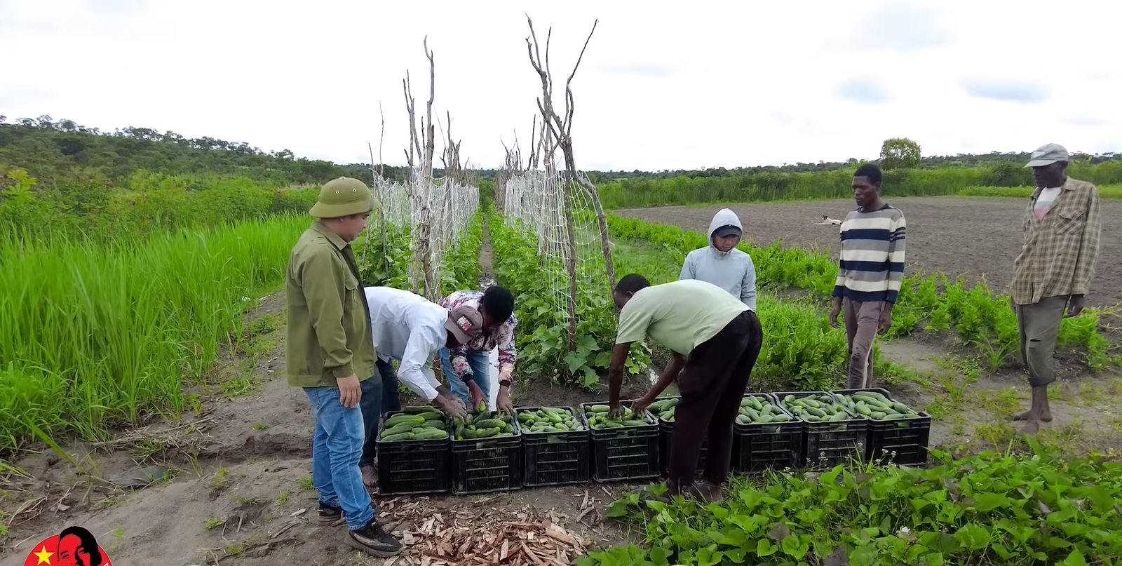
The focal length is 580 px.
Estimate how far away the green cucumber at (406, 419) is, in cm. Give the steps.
Endpoints: (384, 423), (424, 418)
Physical size ≈ 24.3 cm
Apparent size = sqrt((424 - 384)^2 + (423 - 418)^2) = 40 px
Depth = focal length * physical size / apparent size = 580 * 24.3 / 40 = 352.4 cm
